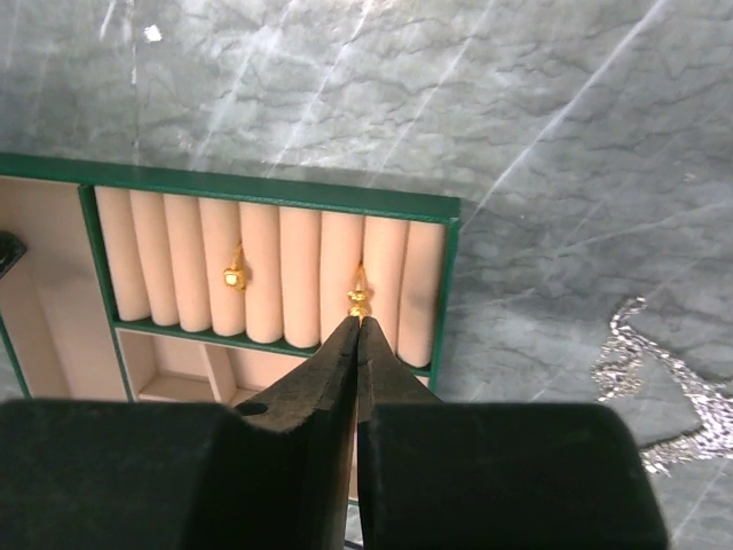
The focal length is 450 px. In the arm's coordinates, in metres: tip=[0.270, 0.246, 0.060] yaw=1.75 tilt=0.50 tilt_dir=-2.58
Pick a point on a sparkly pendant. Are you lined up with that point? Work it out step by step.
Sparkly pendant: at (614, 371)
Going straight down, the gripper lands at: (378, 288)
Gap right in the picture ≈ 0.099 m
Gap up in the picture ≈ -0.039 m
Picture right, in the arm's axes = (cos(yaw), sin(yaw)) = (cos(1.75), sin(1.75)) = (-0.178, 0.984)
Picture up, in the arm's axes = (-sin(yaw), cos(yaw)) = (-0.984, -0.178)
Move = gap right * picture right + gap up * picture up = 0.099 * (-0.178, 0.984) + (-0.039) * (-0.984, -0.178) = (0.021, 0.104) m
New position = tip + move = (0.270, 0.246) + (0.021, 0.104) = (0.291, 0.350) m
Distance to move = sqrt(0.021^2 + 0.104^2) = 0.106 m
Lined up (within 0.02 m)? 0.106 >= 0.02, so no
